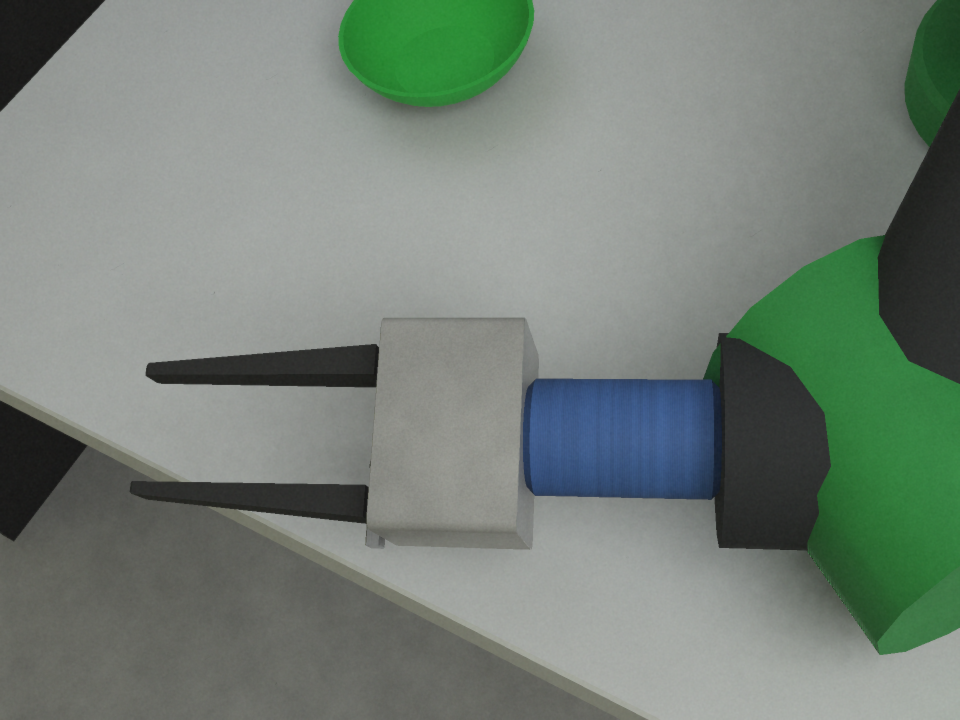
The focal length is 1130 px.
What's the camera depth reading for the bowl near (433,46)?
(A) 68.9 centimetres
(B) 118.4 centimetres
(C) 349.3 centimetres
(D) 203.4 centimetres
A
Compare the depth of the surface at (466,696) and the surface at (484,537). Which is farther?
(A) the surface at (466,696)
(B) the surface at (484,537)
A
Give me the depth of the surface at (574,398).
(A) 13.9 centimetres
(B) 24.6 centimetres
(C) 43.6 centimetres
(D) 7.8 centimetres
C
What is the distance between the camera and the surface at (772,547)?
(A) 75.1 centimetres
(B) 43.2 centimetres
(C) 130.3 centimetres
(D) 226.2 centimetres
B
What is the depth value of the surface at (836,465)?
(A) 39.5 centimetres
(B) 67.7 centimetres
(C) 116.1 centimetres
A
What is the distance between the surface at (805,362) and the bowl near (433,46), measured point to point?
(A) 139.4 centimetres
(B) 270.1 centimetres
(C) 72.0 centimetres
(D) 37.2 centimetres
D
